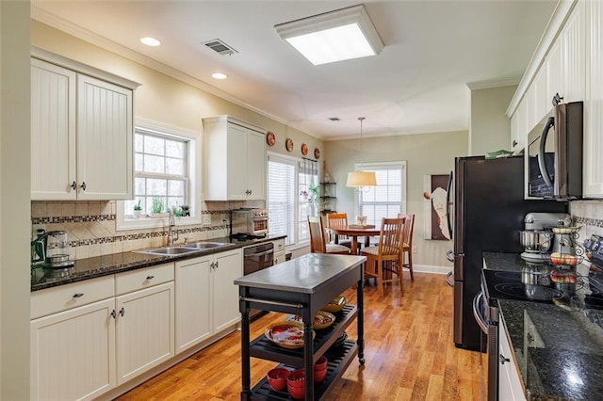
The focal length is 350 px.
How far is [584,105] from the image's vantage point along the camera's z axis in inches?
60.5

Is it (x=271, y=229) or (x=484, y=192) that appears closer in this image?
(x=484, y=192)

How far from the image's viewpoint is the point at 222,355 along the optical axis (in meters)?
3.03

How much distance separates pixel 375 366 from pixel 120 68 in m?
3.25

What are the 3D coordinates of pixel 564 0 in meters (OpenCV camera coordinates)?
(1.30, -0.99, 1.72)

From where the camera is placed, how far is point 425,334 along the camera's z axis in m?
3.46

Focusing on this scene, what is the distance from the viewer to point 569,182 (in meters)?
1.60

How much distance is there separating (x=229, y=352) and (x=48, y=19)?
2903 millimetres

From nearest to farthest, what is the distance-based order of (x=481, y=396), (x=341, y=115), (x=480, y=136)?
(x=481, y=396) → (x=480, y=136) → (x=341, y=115)

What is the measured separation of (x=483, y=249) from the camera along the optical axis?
3008 mm

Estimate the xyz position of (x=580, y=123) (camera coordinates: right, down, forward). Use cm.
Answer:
(126, -35, 157)

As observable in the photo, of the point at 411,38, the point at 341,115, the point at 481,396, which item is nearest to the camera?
the point at 481,396

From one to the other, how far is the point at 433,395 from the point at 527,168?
178 cm

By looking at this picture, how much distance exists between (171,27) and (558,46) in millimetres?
2526

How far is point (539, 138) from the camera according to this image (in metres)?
2.03

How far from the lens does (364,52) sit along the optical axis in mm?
2900

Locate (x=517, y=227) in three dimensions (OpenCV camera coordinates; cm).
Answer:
(180, 22, 290)

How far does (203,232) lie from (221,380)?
5.40ft

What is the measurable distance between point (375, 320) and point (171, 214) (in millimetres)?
2449

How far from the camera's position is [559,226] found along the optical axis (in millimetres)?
2574

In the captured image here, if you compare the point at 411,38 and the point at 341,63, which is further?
the point at 341,63

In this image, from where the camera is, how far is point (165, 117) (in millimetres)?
3354

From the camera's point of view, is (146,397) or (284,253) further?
(284,253)
